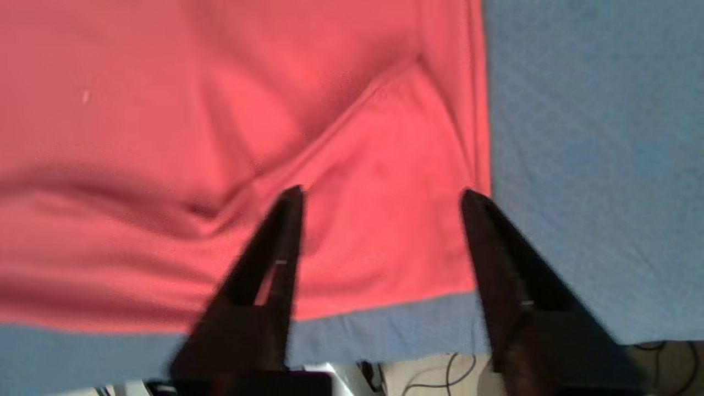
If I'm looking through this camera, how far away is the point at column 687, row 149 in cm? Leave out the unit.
22.3
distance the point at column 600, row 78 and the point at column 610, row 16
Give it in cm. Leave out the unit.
3.3
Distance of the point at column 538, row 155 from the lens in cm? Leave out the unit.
22.3
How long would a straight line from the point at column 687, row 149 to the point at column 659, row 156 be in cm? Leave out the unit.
1.7
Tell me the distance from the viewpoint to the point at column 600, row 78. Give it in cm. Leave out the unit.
20.9
